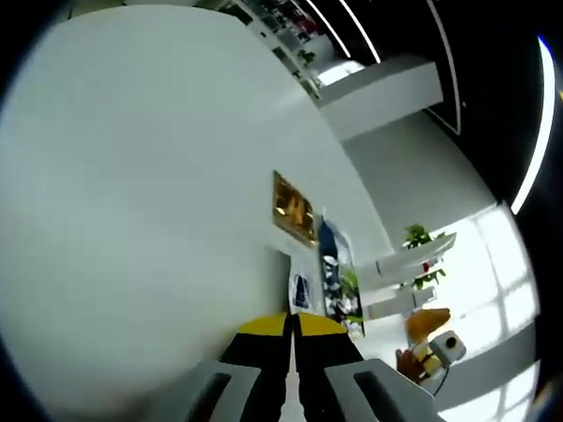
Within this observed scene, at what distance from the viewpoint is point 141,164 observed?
7.9cm

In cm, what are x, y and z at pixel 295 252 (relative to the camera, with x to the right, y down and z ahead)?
(1.2, 3.6, 16.9)

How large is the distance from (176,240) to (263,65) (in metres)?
0.456

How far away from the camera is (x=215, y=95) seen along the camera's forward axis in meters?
0.157

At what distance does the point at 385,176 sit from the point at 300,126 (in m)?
2.978

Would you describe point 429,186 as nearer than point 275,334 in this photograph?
No

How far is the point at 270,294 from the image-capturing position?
0.122m

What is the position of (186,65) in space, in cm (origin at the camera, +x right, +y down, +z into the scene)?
(-8.9, -13.8, 13.4)

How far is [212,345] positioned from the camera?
0.240 ft

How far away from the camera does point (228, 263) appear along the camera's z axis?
0.343ft

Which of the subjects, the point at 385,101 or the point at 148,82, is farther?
the point at 385,101

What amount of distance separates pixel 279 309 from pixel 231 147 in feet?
0.413

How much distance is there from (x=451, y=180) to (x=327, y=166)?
2919 mm

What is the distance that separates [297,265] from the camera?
0.525 feet

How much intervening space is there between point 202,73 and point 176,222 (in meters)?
0.160

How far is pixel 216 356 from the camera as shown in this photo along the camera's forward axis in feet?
0.235

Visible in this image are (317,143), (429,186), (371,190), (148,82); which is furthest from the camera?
(371,190)

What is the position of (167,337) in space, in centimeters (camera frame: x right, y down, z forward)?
(-4.7, 5.0, 5.9)

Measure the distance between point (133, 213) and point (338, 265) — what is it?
8.13 inches

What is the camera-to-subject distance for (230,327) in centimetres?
8.7

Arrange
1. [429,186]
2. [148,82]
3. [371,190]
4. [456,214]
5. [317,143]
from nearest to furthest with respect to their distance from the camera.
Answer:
[148,82] < [317,143] < [456,214] < [429,186] < [371,190]

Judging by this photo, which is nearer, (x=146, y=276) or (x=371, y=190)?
(x=146, y=276)

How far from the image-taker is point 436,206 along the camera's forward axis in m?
2.117
